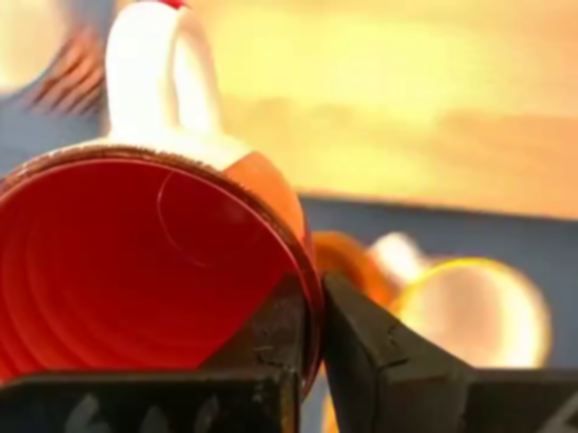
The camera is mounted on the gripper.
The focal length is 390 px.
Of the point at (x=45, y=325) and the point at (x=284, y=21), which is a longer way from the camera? The point at (x=284, y=21) is the more distant one.
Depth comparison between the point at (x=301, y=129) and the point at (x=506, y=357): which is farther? The farther one is the point at (x=301, y=129).
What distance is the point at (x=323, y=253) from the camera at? Around 241 mm.
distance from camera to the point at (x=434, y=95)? It's roughly 288 mm from the lens.
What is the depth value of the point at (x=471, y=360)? Depth: 221 mm.
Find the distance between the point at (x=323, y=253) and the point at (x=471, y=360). approx 103 mm
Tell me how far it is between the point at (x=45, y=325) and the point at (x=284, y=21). I'd say 269 mm.
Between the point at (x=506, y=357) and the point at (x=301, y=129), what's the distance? Best guess: 198 mm.
